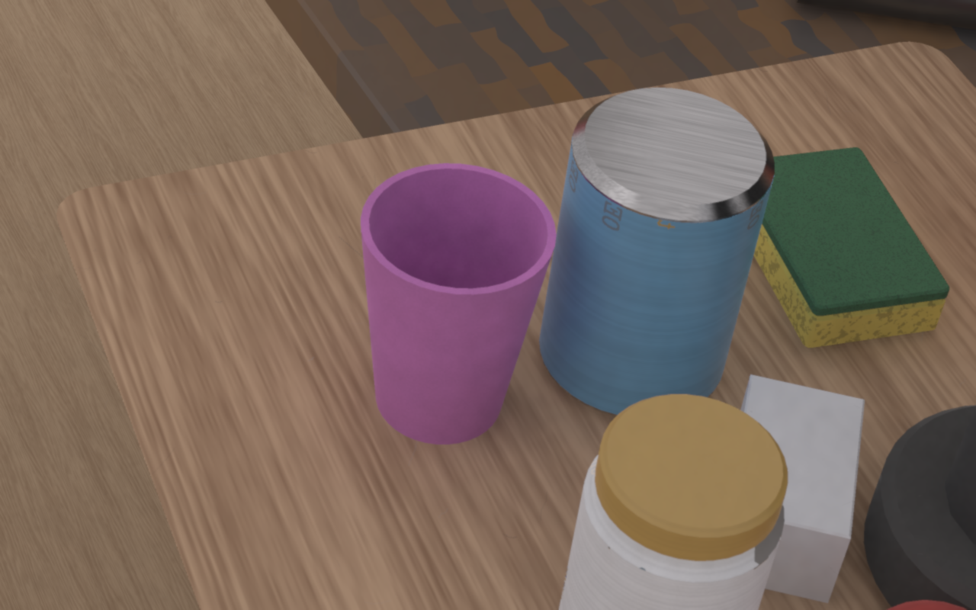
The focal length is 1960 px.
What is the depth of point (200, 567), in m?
0.685
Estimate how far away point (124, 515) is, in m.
1.838
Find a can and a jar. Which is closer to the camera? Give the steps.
Can: pixel (653, 247), depth ≈ 69.1 cm
Jar: pixel (678, 510), depth ≈ 58.1 cm
Comparison: 58.1 < 69.1
Closer: jar
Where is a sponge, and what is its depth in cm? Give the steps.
Location: (844, 252)
Edge pixels: (772, 288), (903, 215)
Span in pixels = √((903 − 772)² + (288 − 215)²) = 150 px
True span ≈ 6.5 cm
Distance from the camera = focal length × true span / span in pixels = 1960 × 6.5 / 150 = 84.9 cm
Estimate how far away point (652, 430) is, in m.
0.603
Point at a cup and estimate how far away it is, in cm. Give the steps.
Location: (447, 330)
Edge pixels: (452, 163), (476, 437)
Span in pixels = √((476 − 452)² + (437 − 163)²) = 275 px
True span ≈ 10.4 cm
Distance from the camera = focal length × true span / span in pixels = 1960 × 10.4 / 275 = 74.1 cm
